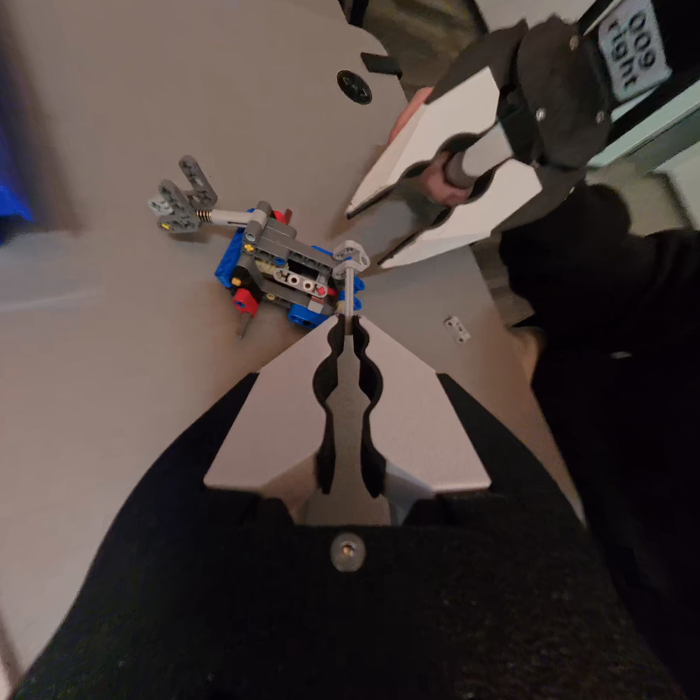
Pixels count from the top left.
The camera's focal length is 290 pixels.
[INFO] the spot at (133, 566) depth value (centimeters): 5.2
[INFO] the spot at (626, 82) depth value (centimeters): 15.5
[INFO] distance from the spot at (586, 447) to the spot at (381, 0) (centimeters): 261.7
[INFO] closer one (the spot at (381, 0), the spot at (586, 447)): spot at (586, 447)
